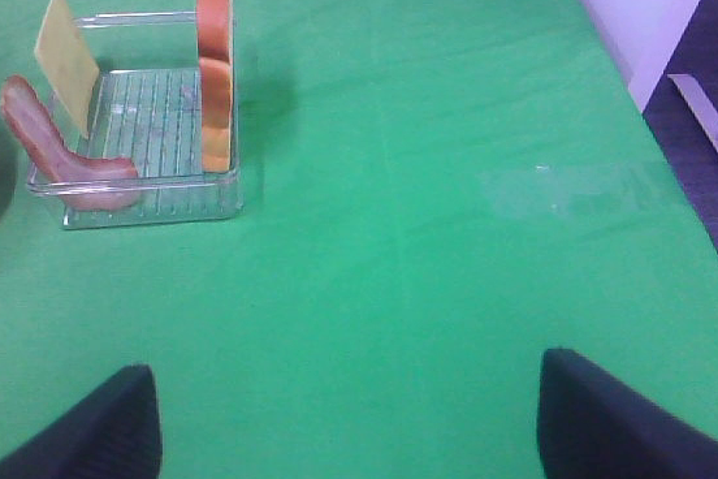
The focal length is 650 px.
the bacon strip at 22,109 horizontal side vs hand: left
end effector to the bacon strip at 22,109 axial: 0.315 m
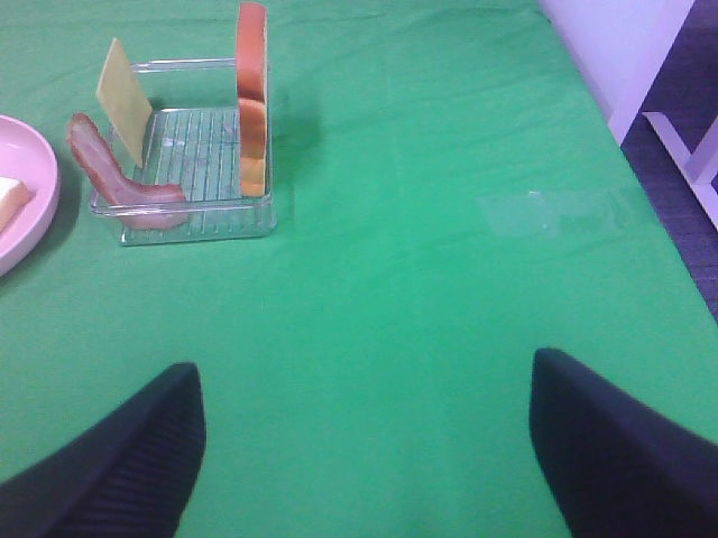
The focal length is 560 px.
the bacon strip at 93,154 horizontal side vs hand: left
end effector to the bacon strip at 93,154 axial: 0.320 m
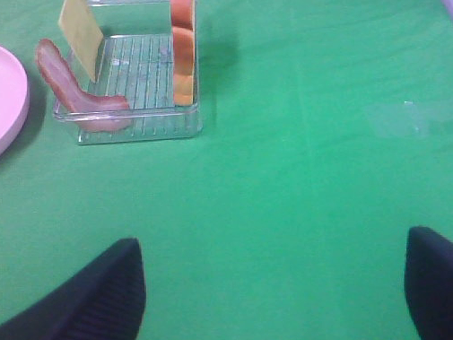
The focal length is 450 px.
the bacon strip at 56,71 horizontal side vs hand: left
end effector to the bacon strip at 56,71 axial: 0.319 m
